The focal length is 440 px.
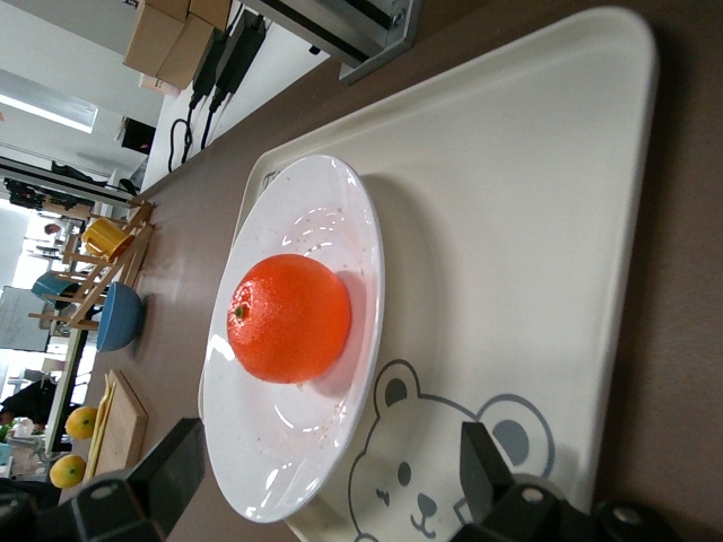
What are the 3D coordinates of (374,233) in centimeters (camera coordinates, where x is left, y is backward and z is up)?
(-0.5, -20.7, 1.9)

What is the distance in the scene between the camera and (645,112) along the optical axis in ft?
0.497

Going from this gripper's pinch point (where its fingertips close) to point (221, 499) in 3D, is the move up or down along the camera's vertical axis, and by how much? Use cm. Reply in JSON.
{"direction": "down", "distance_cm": 13.3}

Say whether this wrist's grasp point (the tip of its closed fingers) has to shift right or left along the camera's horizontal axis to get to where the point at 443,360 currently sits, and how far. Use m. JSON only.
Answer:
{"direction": "right", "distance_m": 0.048}

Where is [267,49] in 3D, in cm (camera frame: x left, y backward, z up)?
(12.6, -56.3, 29.0)

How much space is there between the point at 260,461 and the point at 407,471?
0.120 metres

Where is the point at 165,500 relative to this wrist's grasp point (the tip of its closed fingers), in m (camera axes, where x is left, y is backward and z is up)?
(0.044, 0.044, -0.003)

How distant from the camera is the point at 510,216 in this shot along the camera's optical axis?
0.193 metres

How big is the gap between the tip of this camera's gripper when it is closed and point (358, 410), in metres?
0.029

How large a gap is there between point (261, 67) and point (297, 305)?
1.472 ft

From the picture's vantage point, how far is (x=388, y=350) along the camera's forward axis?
23.8 cm

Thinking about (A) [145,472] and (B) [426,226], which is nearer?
(A) [145,472]

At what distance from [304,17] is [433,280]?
209 millimetres

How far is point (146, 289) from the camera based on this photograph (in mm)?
847

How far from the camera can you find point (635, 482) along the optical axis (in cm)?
13.6

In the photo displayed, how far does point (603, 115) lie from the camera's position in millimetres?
167

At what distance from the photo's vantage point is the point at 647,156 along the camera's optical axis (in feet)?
0.503

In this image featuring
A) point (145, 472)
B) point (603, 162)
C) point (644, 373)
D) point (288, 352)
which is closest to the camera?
point (145, 472)

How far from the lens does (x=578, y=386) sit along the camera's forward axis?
153 mm

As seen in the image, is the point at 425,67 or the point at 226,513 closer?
the point at 425,67

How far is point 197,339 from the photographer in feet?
1.691

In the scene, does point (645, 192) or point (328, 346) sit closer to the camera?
point (645, 192)

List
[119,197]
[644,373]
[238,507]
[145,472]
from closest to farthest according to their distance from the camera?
1. [145,472]
2. [644,373]
3. [238,507]
4. [119,197]

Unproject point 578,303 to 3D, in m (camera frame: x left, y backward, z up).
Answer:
(-0.078, -0.159, -0.011)

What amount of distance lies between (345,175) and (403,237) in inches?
1.93

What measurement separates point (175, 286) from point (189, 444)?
22.41 inches

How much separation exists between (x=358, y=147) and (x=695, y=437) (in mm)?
249
